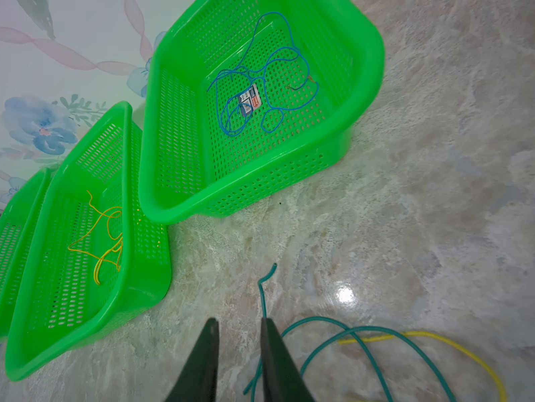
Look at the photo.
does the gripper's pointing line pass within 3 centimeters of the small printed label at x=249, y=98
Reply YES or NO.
NO

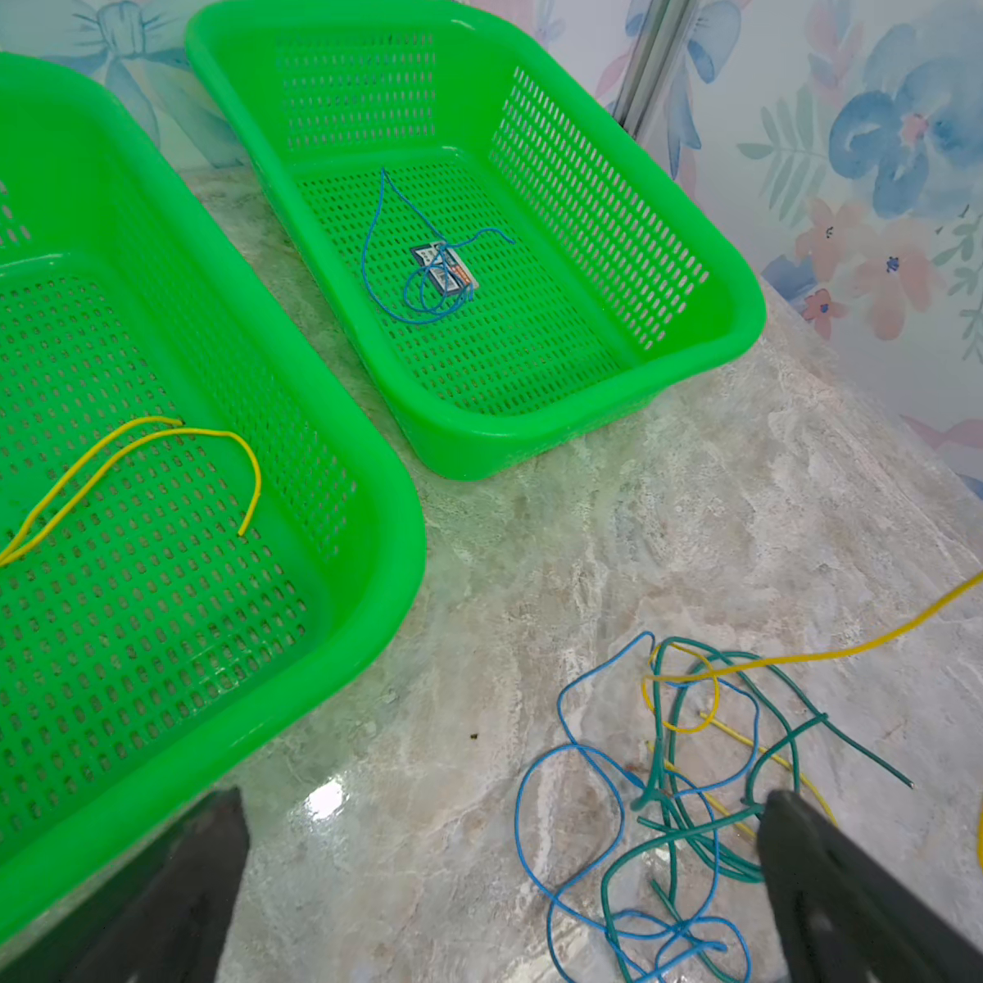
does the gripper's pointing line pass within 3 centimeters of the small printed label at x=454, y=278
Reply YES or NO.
NO

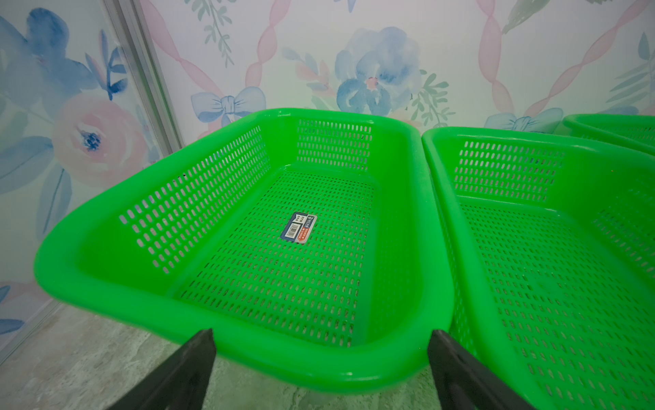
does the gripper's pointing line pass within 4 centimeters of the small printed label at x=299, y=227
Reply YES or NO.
NO

